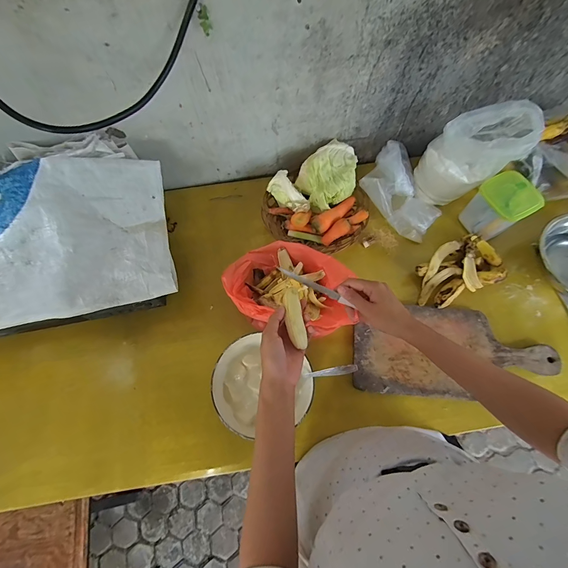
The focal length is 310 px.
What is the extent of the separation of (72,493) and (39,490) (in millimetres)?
61

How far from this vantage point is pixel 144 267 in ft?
1.741

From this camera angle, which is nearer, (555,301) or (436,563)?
(436,563)

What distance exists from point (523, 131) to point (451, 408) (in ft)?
1.640

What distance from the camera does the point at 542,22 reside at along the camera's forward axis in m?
0.501

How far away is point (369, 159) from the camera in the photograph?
2.419 feet

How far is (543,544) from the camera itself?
19.7 cm

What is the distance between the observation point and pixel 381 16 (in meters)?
0.451

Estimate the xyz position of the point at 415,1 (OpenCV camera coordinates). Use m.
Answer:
(0.189, -0.404, 0.440)

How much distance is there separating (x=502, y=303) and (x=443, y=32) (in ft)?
1.629

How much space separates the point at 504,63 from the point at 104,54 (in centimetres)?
67.3

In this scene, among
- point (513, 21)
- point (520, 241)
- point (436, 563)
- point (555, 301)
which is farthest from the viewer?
point (520, 241)

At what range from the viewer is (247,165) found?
0.702 meters

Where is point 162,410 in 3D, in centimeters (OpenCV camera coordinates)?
(-22.5, 23.4, 57.0)

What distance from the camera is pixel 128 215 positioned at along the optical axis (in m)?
0.560

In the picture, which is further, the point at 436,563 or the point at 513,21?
the point at 513,21

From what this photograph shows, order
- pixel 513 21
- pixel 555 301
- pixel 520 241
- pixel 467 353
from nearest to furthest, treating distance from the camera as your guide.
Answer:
1. pixel 467 353
2. pixel 513 21
3. pixel 555 301
4. pixel 520 241

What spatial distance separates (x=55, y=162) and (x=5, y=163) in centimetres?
15.2

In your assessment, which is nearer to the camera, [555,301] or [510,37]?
[510,37]

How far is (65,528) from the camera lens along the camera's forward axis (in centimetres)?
72.6

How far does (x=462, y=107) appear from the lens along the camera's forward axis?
64.1 cm

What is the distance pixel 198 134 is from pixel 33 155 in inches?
11.81

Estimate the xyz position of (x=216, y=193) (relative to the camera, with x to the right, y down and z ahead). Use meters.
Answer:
(-0.158, -0.211, 0.720)
